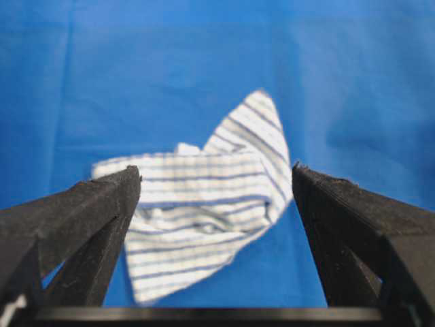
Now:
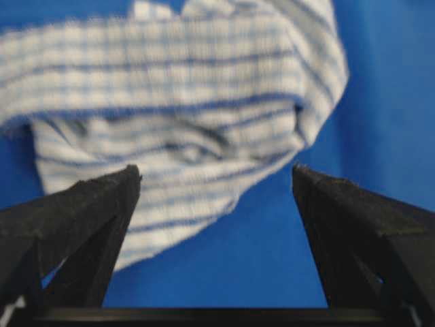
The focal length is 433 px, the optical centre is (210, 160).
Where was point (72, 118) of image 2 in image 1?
[142, 207]
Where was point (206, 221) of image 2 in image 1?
[216, 268]
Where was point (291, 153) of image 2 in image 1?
[263, 229]
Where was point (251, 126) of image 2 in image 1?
[241, 213]
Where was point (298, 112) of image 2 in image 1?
[266, 205]
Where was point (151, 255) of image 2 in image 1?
[185, 287]
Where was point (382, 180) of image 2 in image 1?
hidden
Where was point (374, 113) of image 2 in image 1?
hidden
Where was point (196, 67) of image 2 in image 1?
[212, 180]
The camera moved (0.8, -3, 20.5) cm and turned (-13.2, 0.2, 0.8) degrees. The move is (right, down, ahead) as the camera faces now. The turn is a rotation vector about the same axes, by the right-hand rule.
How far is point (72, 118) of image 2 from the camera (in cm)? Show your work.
In image 1: (142, 207)
Lens distortion: small
Without the rotation = (142, 207) rotated by (13.2, -0.2, -0.8) degrees = (140, 108)
Parallax in x = 140 - 72 = 68 px
Pixels from centre = 140 - 210 = -70 px
Depth = (focal length × move right - pixels from centre × move ahead) / parallax = (433 × 0.8 - (-70) × 20.5) / 68 = (346.4 - (-1435)) / 68 = 1781.4 / 68 = 26.2 cm
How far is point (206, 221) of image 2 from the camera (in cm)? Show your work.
In image 1: (216, 268)
Lens distortion: small
Without the rotation = (216, 268) rotated by (13.2, -0.2, -0.8) degrees = (215, 166)
Parallax in y = 166 - 221 = -55 px
Pixels from centre = 166 - 160 = 6 px
Depth = (focal length × move down - pixels from centre × move ahead) / parallax = (433 × (-3) - 6 × 20.5) / (-55) = (-1299 - 123) / (-55) = -1422 / (-55) = 25.9 cm
